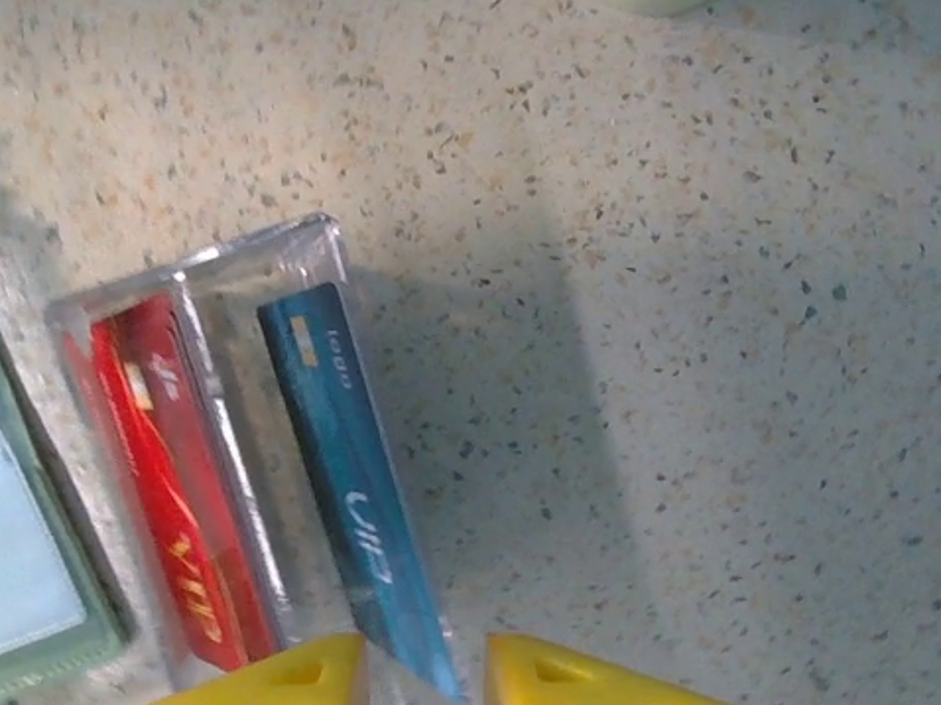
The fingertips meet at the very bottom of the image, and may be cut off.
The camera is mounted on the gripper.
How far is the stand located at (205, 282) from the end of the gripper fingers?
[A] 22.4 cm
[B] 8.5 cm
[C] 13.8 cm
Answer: C
